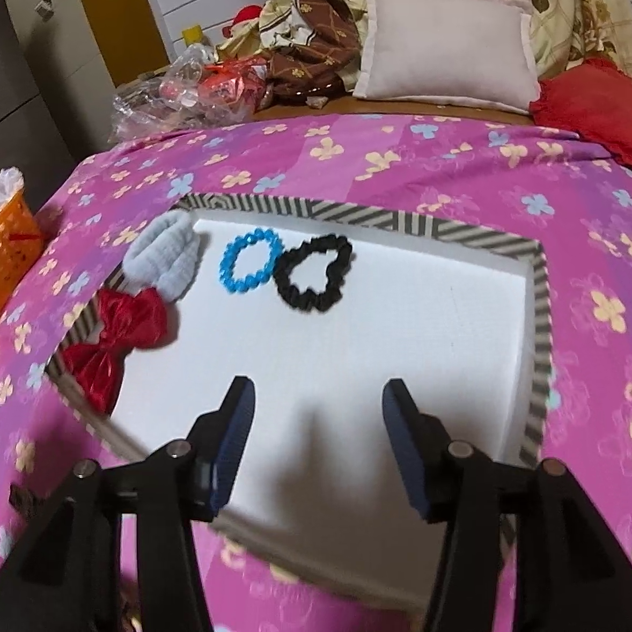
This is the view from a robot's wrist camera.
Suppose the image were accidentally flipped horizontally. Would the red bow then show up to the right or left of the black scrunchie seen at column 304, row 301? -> right
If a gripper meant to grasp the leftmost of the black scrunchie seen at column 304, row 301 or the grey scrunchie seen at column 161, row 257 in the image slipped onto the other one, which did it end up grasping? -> the black scrunchie
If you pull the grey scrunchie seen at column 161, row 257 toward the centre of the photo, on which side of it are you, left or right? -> right
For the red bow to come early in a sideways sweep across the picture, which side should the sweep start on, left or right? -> left
